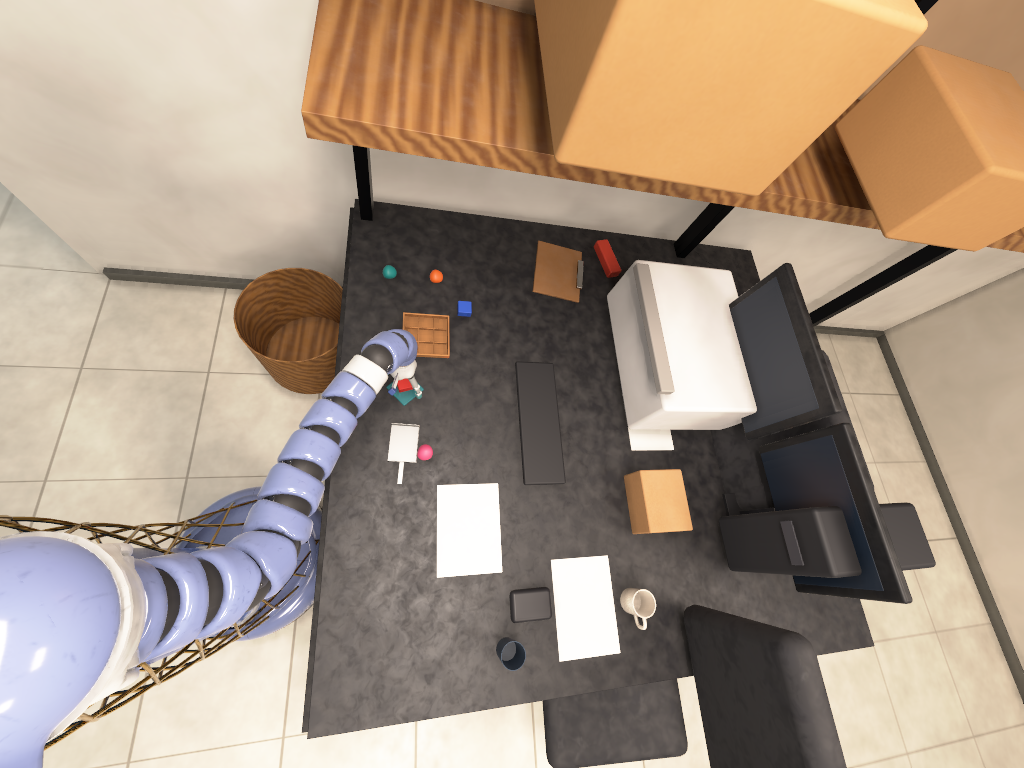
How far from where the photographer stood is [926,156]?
2.898 ft

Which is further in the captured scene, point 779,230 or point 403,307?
point 779,230

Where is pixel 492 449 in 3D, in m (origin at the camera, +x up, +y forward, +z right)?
(-0.222, 1.437, -0.066)

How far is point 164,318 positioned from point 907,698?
436.8cm

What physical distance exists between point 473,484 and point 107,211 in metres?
1.856

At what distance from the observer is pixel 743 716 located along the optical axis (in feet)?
3.422

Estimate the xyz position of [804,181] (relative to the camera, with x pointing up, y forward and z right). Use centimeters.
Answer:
(54.8, 114.4, 79.1)

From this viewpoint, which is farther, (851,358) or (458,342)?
(851,358)

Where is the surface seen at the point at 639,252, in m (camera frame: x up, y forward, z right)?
(0.601, 1.934, 0.583)

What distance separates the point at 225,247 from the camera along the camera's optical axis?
76.77 inches

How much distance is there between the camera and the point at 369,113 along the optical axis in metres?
0.854

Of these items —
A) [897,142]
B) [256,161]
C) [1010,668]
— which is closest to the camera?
[897,142]

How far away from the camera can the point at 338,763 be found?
1643 mm

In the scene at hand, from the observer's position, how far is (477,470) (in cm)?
139.9

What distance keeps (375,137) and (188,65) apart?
2.796ft

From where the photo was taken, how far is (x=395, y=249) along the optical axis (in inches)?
63.93

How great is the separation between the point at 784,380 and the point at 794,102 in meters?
0.915

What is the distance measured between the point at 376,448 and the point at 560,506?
63.4cm

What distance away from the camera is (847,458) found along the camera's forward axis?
3.848 ft

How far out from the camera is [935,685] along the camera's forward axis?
2.377 meters

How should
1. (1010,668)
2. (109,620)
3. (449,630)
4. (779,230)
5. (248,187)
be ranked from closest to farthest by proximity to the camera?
(109,620) < (449,630) < (248,187) < (779,230) < (1010,668)

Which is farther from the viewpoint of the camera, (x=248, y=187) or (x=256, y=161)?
(x=248, y=187)

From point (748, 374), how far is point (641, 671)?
102.3cm
